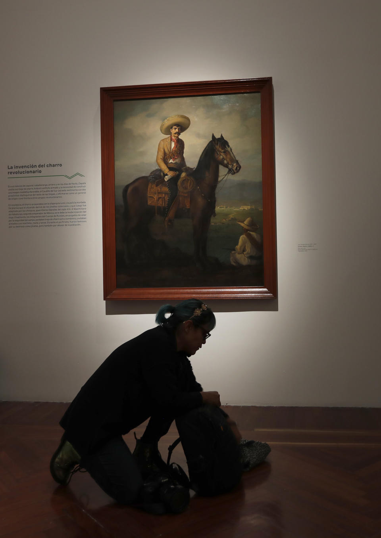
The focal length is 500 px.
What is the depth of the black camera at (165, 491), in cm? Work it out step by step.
Edge pixels: (141, 494), (189, 494)
Actual size ≈ 30.5 cm
Apparent size = 189 − 141 = 48 px
Depth = focal length × actual size ÷ apparent size = 500 × 30.5 ÷ 48 = 317.7 cm
